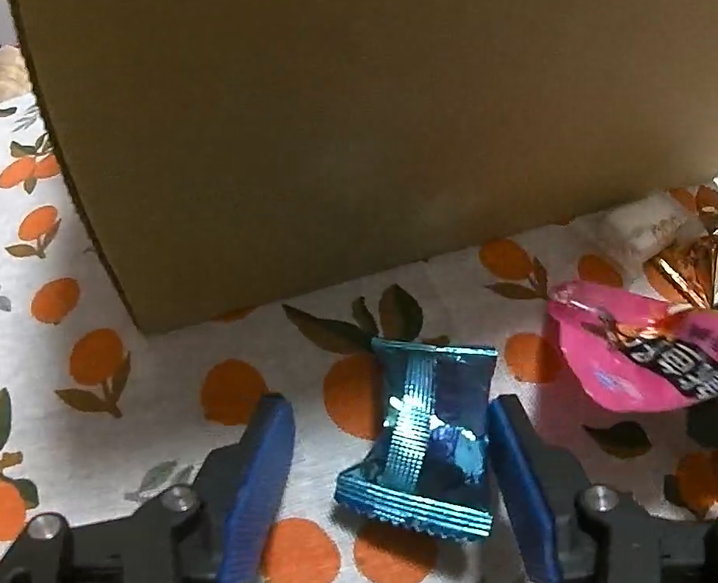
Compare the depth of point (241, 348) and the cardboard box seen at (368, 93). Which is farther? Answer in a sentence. From the camera's viewpoint, the farther of point (241, 348) and the cardboard box seen at (368, 93) is point (241, 348).
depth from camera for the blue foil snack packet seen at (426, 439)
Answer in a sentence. From where the picture was taken, the blue foil snack packet seen at (426, 439) is about 0.107 m away.
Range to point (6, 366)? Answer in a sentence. Along the camera's viewing axis, point (6, 366) is 0.130 m out.
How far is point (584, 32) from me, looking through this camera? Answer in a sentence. Point (584, 32) sits 0.106 m from the camera.
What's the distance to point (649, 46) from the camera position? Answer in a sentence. From where the picture was taken, point (649, 46) is about 0.117 m away.
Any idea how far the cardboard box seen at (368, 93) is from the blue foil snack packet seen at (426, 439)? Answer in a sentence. distance from the cardboard box seen at (368, 93) to the blue foil snack packet seen at (426, 439) is roughly 0.081 m
